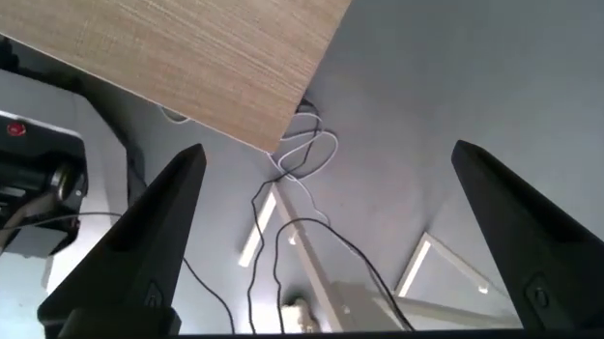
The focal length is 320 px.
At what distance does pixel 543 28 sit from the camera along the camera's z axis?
1150 millimetres

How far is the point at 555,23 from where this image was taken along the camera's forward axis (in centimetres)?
115.2

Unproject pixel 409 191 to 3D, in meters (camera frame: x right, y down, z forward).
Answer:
(0.419, 0.088, 1.231)

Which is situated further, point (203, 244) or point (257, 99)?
point (203, 244)

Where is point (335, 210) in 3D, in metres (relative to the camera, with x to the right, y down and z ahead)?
(0.124, 0.150, 1.161)

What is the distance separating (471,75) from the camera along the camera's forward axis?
1.15m

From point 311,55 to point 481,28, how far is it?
1.08 m

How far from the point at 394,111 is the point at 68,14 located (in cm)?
102.3

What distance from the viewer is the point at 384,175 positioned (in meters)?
1.18

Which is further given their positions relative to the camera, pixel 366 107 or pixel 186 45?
pixel 366 107

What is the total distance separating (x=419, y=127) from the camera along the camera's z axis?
3.810 ft

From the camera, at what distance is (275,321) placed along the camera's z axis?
4.041ft

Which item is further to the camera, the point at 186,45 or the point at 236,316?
the point at 236,316

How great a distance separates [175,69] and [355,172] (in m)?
0.92

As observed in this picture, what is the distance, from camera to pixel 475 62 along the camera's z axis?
3.742 feet

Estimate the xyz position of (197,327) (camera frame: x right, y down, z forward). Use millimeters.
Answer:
(-387, 589, 1160)

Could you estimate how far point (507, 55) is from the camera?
3.791 feet

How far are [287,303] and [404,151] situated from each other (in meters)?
0.74

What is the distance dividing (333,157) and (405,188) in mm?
333

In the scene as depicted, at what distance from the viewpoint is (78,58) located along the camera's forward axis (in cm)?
24.3

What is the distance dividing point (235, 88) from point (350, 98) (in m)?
0.81
